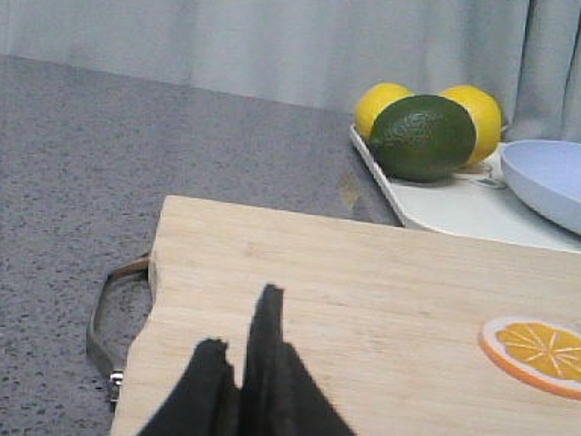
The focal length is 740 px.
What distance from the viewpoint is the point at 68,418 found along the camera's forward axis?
0.795ft

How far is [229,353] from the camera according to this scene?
27.2 centimetres

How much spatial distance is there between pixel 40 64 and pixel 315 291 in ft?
1.68

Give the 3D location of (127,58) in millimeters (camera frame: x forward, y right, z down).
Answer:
(741, -164, -160)

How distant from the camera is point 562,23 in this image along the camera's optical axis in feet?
2.50

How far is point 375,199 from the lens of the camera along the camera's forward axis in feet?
1.73

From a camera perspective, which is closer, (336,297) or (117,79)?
(336,297)

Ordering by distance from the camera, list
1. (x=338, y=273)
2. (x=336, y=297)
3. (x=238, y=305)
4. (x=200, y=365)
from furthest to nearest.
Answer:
(x=338, y=273)
(x=336, y=297)
(x=238, y=305)
(x=200, y=365)

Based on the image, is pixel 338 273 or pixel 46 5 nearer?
pixel 338 273

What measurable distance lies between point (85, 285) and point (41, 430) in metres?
0.10

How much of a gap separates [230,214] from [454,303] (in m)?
0.13

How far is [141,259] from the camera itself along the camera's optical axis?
0.35 m

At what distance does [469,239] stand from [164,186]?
0.19 metres

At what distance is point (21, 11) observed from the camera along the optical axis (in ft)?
2.34

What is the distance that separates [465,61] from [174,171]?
1.302 feet

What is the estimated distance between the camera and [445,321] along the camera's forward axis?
0.33m

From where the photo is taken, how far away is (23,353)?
0.893 ft

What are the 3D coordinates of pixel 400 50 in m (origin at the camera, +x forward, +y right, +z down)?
(0.766, 0.111, -0.170)

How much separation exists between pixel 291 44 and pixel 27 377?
1.815 feet

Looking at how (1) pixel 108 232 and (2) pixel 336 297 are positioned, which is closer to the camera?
(2) pixel 336 297

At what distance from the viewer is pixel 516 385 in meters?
0.29

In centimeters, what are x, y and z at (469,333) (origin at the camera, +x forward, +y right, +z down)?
(32.7, 7.8, 5.0)

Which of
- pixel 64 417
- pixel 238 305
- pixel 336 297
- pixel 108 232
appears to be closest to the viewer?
pixel 64 417
